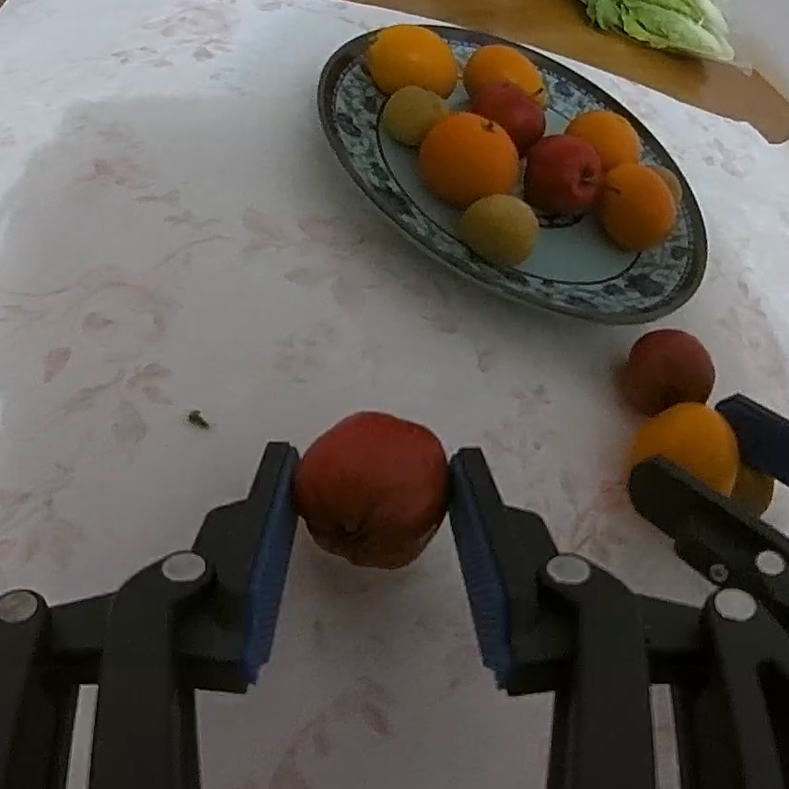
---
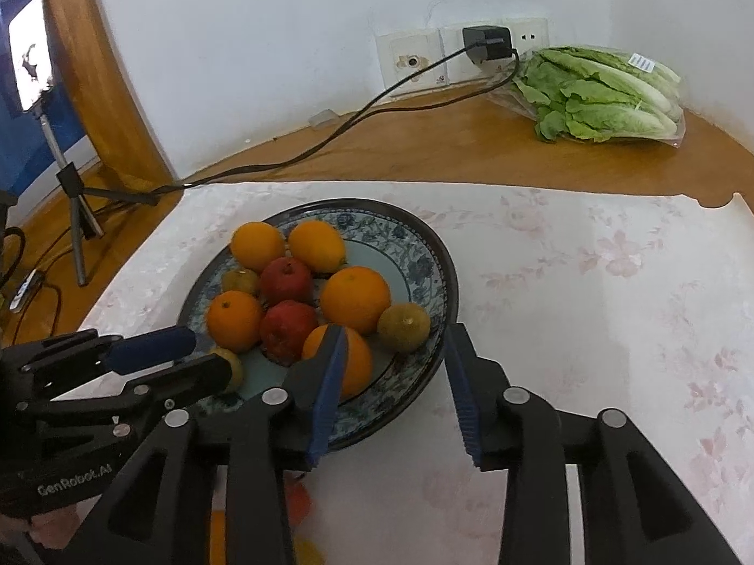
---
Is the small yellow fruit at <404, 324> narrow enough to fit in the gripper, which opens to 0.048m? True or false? true
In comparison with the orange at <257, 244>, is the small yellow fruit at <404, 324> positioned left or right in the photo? right
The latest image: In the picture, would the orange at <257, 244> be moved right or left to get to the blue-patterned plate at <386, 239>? right
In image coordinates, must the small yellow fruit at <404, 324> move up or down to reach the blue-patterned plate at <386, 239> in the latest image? up
